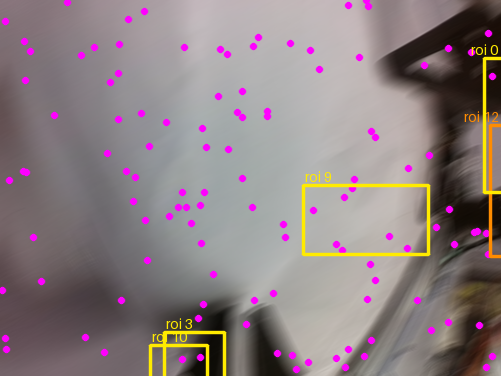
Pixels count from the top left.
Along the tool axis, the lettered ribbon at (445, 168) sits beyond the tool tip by 8.8 in.
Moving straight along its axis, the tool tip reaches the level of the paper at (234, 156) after 1.4 in.
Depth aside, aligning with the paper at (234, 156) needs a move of 0.1 in to the left and 2.0 in up.
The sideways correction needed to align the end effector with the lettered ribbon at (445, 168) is 11.2 in to the right.
